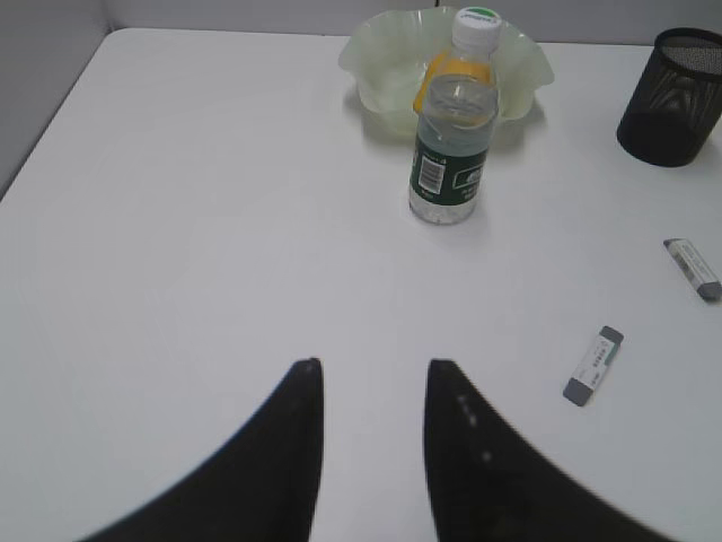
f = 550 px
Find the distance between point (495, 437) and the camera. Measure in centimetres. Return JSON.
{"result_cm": 8.6}

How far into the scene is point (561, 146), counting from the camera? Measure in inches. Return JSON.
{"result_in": 21.7}

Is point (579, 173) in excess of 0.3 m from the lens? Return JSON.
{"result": true}

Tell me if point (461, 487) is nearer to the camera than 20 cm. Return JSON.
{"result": true}

